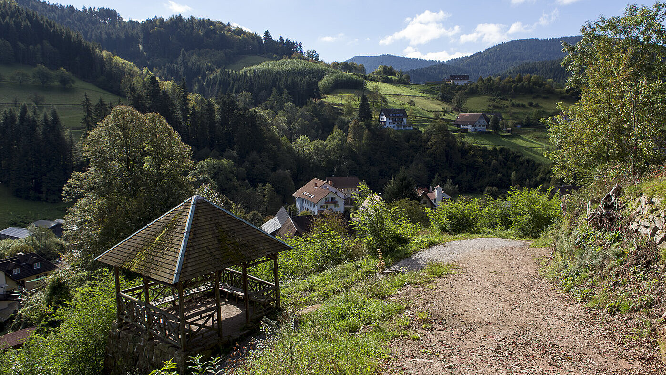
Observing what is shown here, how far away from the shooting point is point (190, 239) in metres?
9.15

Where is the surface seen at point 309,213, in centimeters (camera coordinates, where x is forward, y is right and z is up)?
(4981, -350, -388)

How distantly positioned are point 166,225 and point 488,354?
8812 mm

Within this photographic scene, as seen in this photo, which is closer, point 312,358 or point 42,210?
point 312,358

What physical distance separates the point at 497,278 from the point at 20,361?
14308 millimetres

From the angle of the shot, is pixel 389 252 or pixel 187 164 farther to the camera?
pixel 187 164

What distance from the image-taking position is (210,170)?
169 feet

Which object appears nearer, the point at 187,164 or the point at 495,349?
the point at 495,349

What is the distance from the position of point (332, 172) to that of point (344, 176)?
16.7 feet

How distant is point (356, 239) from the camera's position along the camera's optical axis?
1783 cm

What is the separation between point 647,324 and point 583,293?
2.18 meters

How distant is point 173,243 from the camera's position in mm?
9211

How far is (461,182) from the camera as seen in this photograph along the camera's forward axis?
259 feet

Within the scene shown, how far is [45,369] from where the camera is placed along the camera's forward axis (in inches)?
370

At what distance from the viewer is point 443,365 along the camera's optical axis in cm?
596

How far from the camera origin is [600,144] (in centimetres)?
1394

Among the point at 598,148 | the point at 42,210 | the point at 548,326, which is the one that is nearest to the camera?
the point at 548,326

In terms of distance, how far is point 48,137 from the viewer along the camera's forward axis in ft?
191

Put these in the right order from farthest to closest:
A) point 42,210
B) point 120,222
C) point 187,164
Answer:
point 42,210 → point 187,164 → point 120,222

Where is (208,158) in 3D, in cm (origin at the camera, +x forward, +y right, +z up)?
(5581, -2052, 474)

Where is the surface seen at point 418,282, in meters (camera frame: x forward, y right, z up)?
(10.62, 2.68, -2.97)

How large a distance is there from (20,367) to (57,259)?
46111 millimetres

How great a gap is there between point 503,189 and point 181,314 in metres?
79.6
